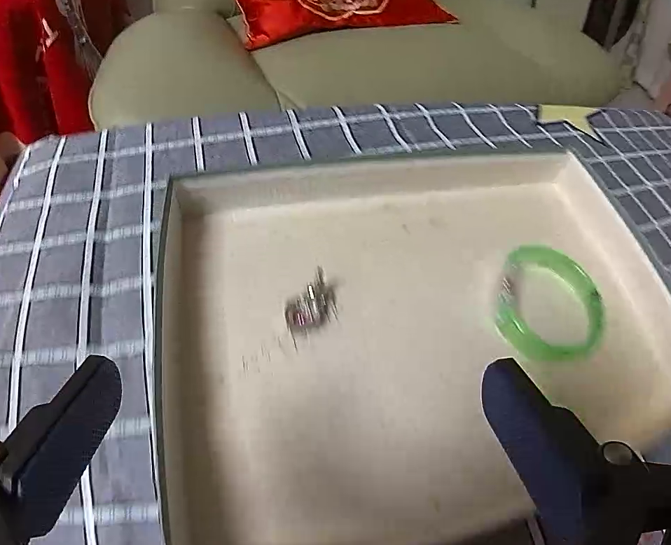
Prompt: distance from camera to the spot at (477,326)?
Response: 226 millimetres

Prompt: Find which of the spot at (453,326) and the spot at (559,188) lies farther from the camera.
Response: the spot at (559,188)

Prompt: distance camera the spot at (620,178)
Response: 335 millimetres

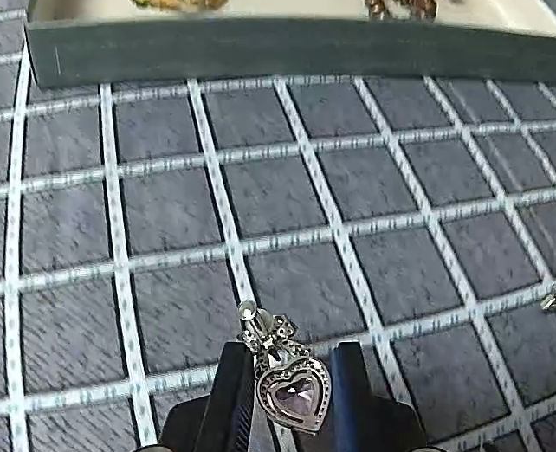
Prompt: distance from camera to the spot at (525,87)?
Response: 274 millimetres

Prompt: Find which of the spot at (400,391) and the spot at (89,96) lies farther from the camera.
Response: the spot at (89,96)

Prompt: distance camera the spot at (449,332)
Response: 177 millimetres

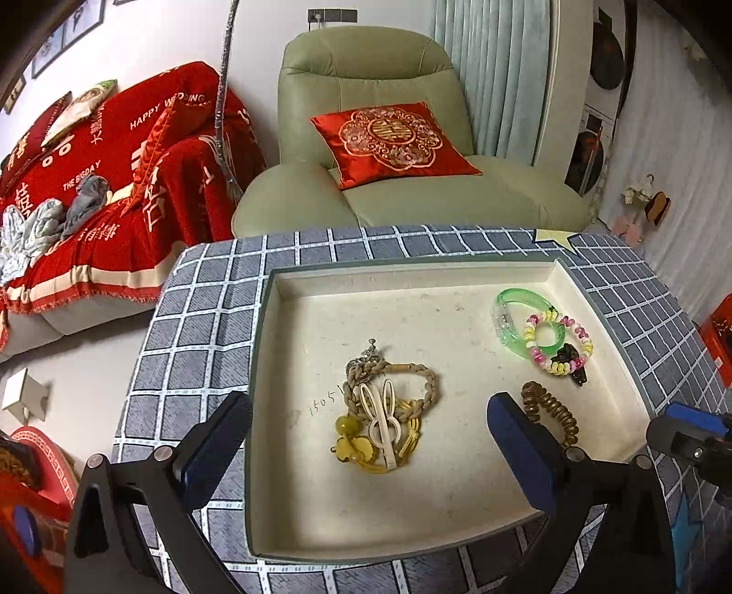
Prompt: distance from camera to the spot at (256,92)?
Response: 999 millimetres

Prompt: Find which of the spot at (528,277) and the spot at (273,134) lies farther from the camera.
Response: the spot at (273,134)

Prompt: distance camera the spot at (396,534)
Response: 124 millimetres

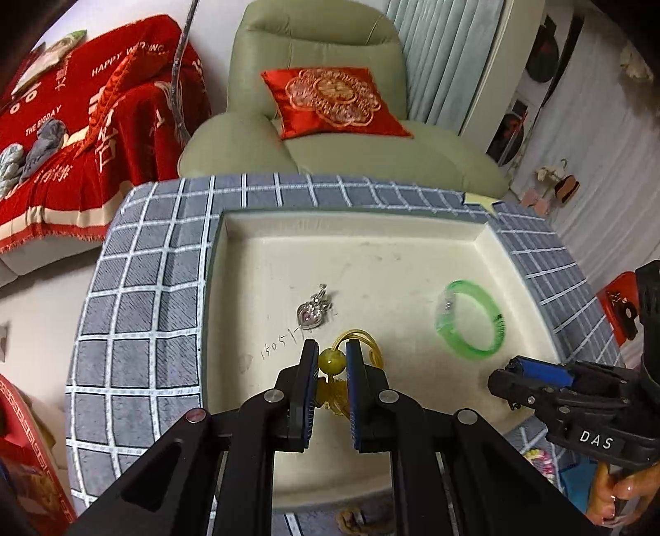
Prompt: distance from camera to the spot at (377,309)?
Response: 198 millimetres

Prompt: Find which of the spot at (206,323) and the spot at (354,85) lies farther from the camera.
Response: the spot at (354,85)

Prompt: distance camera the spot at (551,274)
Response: 297 millimetres

